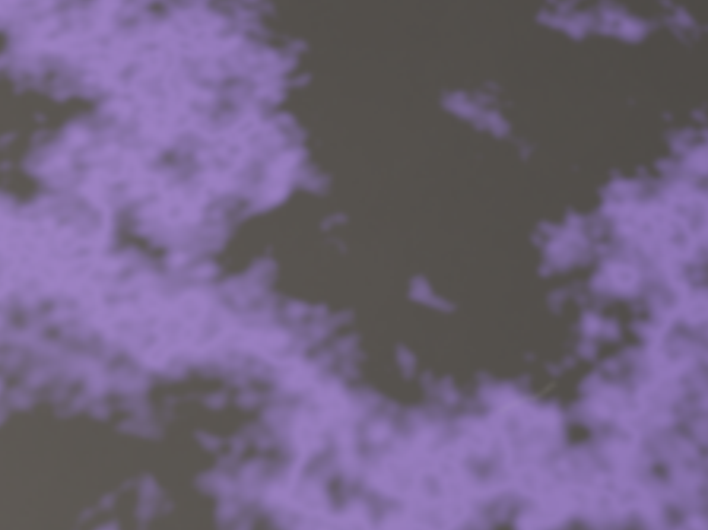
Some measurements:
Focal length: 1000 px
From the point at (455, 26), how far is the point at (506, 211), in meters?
~0.058 m
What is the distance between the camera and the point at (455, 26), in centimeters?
~26.5 cm
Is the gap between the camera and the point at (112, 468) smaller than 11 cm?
No
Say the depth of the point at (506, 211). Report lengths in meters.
~0.236 m
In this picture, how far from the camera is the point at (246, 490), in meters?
~0.208 m
